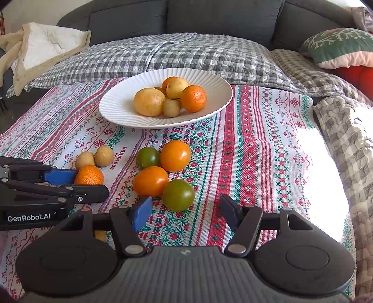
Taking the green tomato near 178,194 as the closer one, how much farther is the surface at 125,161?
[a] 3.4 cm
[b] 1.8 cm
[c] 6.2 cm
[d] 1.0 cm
[c] 6.2 cm
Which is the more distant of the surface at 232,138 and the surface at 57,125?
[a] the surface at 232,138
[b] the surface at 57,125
[b] the surface at 57,125
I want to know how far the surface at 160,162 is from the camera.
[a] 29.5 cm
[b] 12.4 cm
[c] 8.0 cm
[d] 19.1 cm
[d] 19.1 cm
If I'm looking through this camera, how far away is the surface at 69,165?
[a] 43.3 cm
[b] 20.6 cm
[b] 20.6 cm
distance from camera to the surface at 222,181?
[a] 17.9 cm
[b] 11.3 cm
[a] 17.9 cm
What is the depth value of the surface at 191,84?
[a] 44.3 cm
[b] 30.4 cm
[b] 30.4 cm
